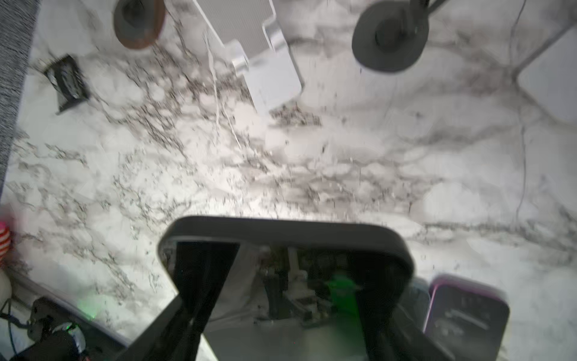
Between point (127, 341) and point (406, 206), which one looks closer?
point (406, 206)

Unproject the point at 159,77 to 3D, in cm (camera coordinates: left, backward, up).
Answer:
(18.5, -31.1, 13.8)

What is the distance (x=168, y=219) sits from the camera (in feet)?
1.009

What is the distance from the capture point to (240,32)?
20.9 centimetres

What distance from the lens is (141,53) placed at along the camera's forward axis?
1.045ft

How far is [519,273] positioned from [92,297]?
592mm

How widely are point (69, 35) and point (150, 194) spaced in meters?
0.306

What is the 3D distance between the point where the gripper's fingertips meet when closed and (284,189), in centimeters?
17.9

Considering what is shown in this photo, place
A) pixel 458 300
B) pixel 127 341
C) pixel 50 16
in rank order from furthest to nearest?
pixel 50 16 > pixel 127 341 > pixel 458 300

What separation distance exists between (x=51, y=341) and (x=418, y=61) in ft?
2.082

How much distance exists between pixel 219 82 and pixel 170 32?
0.114 m

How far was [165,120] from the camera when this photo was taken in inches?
12.17

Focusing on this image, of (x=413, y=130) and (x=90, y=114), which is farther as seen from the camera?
(x=90, y=114)

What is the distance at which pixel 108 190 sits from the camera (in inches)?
13.07

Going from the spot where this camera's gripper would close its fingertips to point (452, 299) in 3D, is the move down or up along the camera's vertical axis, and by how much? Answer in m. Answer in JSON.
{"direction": "down", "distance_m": 0.079}

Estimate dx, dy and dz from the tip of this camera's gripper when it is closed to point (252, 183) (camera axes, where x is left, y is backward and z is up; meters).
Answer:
(0.037, -0.185, 0.038)

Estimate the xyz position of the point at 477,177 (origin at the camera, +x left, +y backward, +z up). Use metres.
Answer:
(-0.220, -0.224, -0.004)

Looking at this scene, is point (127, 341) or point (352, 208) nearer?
point (352, 208)

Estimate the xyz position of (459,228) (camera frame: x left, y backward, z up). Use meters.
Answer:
(-0.203, -0.228, -0.058)

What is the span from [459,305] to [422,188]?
4.82 inches

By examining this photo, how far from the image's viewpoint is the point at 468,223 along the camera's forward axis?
0.741 ft

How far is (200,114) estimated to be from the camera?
0.297 m

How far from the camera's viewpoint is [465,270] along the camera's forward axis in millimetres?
227

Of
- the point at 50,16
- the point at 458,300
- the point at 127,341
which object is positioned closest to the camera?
the point at 458,300

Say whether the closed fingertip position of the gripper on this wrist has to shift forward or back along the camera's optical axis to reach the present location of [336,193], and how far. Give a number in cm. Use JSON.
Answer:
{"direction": "forward", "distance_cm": 16.2}

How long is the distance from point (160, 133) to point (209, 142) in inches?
3.29

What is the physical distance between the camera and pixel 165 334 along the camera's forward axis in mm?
63
